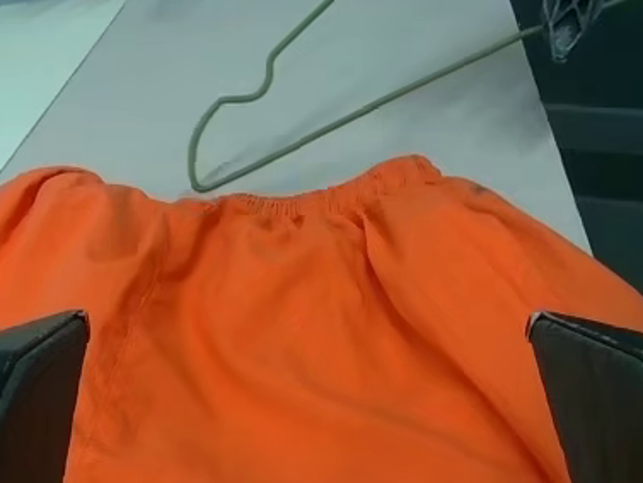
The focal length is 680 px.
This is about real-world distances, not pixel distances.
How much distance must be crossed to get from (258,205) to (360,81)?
7.26 inches

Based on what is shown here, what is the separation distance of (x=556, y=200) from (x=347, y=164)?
0.129 m

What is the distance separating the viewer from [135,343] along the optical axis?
298 millimetres

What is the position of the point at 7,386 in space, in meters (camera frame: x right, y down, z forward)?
(-0.035, 0.016, 0.071)

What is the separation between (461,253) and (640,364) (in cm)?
22.7

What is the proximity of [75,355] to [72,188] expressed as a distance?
0.306 m

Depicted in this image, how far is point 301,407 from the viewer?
0.275 m

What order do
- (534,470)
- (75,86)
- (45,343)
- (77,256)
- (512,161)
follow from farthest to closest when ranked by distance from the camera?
(75,86) → (512,161) → (77,256) → (534,470) → (45,343)

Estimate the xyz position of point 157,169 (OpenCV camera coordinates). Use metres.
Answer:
(-0.117, -0.051, 0.475)

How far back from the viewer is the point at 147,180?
0.468 metres

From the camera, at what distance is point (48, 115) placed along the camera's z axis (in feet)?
1.908

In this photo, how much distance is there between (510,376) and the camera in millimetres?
261

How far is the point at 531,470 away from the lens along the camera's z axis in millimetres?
240

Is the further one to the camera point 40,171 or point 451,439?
point 40,171

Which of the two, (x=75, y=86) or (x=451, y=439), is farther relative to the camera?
(x=75, y=86)

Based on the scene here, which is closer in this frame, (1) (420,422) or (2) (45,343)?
(2) (45,343)

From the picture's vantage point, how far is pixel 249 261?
34.4 cm

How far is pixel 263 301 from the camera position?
12.64 inches

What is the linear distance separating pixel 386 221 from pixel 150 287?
0.391 feet

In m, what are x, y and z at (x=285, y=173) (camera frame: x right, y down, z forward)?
(-0.025, -0.044, 0.446)

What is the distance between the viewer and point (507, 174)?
0.409 meters

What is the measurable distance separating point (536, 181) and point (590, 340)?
1.058 ft

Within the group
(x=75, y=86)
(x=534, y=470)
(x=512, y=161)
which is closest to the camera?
(x=534, y=470)
